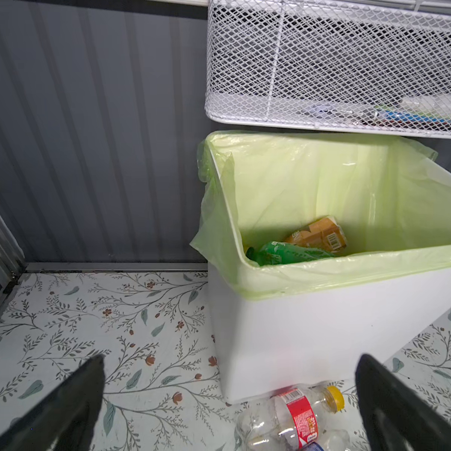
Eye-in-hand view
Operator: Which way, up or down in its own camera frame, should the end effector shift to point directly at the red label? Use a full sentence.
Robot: In the camera picture, the vertical way to aim at the red label is down.
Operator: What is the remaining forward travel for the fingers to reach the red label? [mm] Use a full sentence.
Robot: The approach depth from the fingertips to the red label is about 146 millimetres.
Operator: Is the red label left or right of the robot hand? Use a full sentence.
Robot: The side of the gripper that the red label is on is the right.
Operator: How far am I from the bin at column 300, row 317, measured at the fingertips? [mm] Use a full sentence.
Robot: The Euclidean distance from the gripper fingertips to the bin at column 300, row 317 is 158 millimetres.
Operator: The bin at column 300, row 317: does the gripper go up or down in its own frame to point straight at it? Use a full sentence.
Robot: In the tool frame, pointing straight at the bin at column 300, row 317 requires the gripper to move down.
